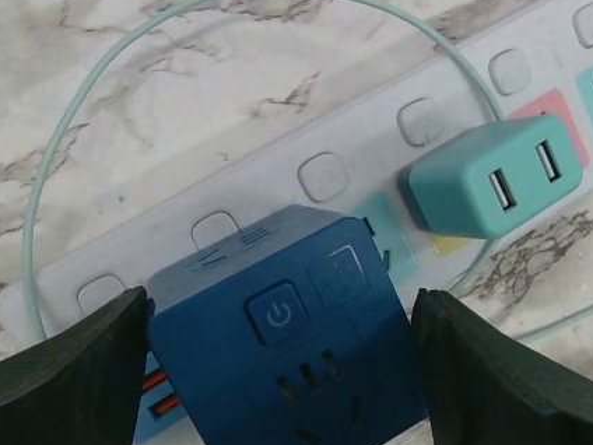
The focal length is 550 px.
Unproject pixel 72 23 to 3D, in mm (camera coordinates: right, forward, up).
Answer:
(-88, 219, 78)

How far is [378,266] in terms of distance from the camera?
5.34 inches

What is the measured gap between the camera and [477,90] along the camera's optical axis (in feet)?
0.683

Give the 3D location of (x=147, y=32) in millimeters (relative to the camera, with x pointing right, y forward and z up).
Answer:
(-60, 223, 76)

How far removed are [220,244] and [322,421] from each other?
78mm

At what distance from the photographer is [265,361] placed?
0.129m

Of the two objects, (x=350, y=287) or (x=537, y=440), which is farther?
(x=350, y=287)

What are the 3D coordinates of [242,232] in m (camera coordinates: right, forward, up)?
(-0.019, 0.192, -0.004)

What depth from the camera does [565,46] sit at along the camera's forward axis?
0.214 metres

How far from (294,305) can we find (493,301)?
0.464 feet

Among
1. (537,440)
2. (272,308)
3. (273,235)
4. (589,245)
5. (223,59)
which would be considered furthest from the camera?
(589,245)

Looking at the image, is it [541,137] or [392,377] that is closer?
[392,377]

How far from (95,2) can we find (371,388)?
18.3 centimetres

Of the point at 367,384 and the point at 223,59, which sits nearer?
the point at 367,384

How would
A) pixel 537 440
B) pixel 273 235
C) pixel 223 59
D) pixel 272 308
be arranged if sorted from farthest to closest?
1. pixel 223 59
2. pixel 273 235
3. pixel 272 308
4. pixel 537 440

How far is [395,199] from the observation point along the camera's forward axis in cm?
20.4

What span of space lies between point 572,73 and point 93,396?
0.207 m

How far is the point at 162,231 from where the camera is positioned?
20.0 cm

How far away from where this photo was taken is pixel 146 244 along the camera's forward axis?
20.0 cm

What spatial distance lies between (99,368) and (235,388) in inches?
1.28

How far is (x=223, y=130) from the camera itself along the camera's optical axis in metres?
0.226

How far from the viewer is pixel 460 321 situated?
0.119 meters

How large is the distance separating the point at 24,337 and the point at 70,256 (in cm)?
3.3
